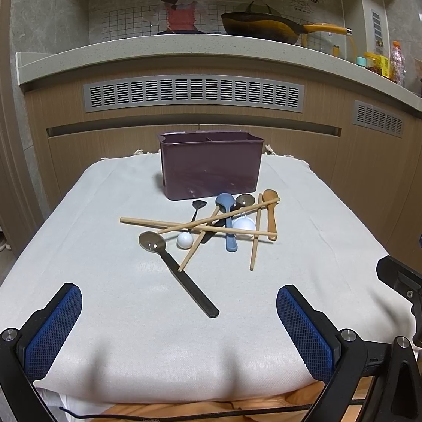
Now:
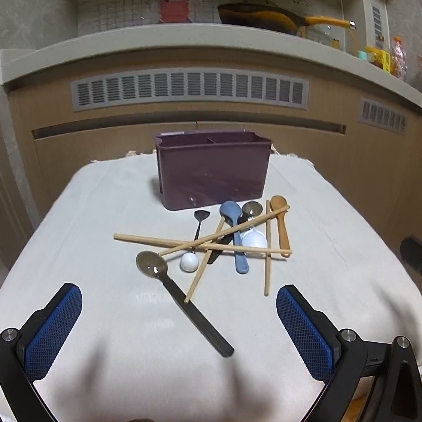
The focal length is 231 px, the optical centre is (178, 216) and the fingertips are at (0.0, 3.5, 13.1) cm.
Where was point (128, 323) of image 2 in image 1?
[128, 288]
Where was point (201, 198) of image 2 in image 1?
[199, 191]
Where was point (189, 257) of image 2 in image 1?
[185, 236]
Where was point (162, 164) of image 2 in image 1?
[165, 159]
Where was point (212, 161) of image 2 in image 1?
[210, 157]
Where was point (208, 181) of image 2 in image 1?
[206, 176]
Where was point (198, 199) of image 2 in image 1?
[196, 191]
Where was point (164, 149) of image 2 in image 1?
[166, 145]
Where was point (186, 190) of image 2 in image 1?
[186, 183]
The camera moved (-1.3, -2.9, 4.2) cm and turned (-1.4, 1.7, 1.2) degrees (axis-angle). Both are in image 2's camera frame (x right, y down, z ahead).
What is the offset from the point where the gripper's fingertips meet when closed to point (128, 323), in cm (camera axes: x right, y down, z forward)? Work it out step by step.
Match in image 1: (128, 288)
Lens distortion: too large to triangulate
Depth by eye ≈ 20.5 cm
Right of the camera ≈ -4.8 cm
Down from the camera ≈ 10.5 cm
From the fingertips = (right, down, depth) - fingertips = (-4.8, 10.5, 20.5) - (0.0, 3.5, 13.1) = (-4.8, 7.0, 7.4) cm
Is that point where the fingertips would close? no
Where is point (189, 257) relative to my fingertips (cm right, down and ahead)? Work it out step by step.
Match in image 1: (185, 236)
Lens distortion: small
With the camera's turn undone = (185, 236) rotated by (1.4, -1.7, -1.2) degrees = (178, 230)
Disparity in y = 230 - 257 = -27 px
Pixels from centre = 230 - 216 = 14 px
Depth = (focal length · move down - pixels from centre · move ahead) / disparity = (231 · (-2.9) - 14 · 4.2) / (-27) = (-669.9 - 58.8) / (-27) = -728.7 / (-27) = 27.0 cm
Right of the camera = (x - centre x) · depth / focal length = (189 - 178) · 27.0 / 231 = 1.3 cm
Down from the camera = (y - centre y) · depth / focal length = (257 - 216) · 27.0 / 231 = 4.8 cm
From the fingertips = (right, down, depth) - fingertips = (1.3, 4.8, 27.0) - (0.0, 3.5, 13.1) = (1.3, 1.3, 13.9) cm
Is that point where the fingertips would close? no
